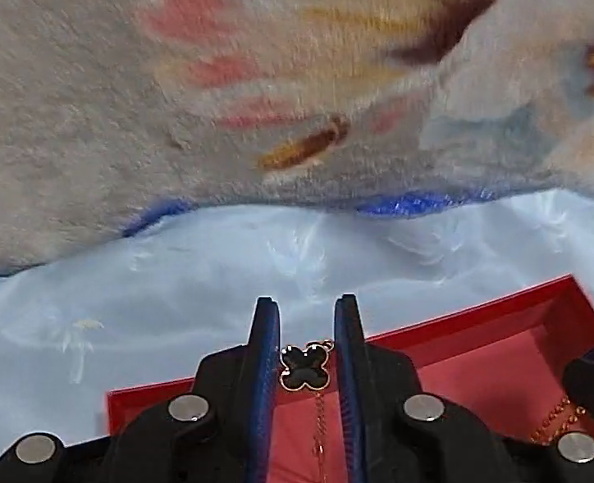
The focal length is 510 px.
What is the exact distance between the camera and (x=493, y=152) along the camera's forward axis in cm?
28.1

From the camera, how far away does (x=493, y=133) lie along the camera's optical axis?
269 millimetres

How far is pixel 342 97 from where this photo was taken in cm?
24.2

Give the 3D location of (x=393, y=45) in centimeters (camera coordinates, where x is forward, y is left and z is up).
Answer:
(21.7, -4.5, 9.0)

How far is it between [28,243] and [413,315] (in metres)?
0.257

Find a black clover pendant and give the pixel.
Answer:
[305, 366]

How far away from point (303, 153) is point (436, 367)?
0.455 feet

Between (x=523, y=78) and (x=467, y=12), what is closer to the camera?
(x=467, y=12)

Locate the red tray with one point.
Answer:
(477, 316)

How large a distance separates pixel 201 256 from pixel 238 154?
0.220 ft

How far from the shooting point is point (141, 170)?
0.922 ft

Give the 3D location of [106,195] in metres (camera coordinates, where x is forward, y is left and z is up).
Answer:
(0.294, 0.118, 0.026)

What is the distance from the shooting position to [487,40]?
0.711 feet

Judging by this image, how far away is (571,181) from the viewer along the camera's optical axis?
0.972ft

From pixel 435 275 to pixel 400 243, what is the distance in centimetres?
2.9

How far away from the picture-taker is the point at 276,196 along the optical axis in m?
0.301

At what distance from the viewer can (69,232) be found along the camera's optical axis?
12.40 inches

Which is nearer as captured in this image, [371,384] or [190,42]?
[371,384]

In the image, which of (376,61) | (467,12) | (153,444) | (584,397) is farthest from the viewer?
(376,61)
